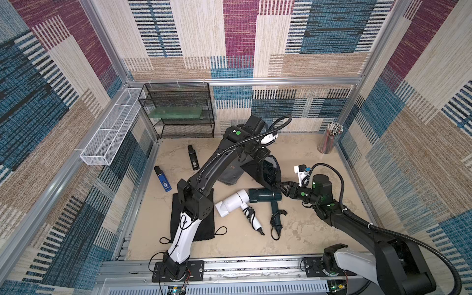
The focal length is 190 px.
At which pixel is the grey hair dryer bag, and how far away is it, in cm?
(230, 175), 102.8 cm
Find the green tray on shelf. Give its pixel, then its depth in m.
(178, 112), 1.085 m
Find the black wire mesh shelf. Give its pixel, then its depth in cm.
(174, 110), 108.9 cm
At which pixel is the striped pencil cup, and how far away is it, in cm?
(326, 145), 108.0 cm
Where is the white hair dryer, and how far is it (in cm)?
(232, 201), 89.1 cm
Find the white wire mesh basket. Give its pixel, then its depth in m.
(102, 147), 0.720 m
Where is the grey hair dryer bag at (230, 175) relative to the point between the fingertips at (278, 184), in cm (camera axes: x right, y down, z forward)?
-22.6, -2.0, 18.4
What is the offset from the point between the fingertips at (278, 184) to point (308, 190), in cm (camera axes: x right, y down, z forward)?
9.9, 0.4, -10.3
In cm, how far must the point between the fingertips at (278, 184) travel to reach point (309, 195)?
15.3
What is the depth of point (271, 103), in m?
1.098
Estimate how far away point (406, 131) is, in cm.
73.1
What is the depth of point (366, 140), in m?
0.966
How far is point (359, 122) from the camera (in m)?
1.026
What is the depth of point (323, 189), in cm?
65.8
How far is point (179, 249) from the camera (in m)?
0.622
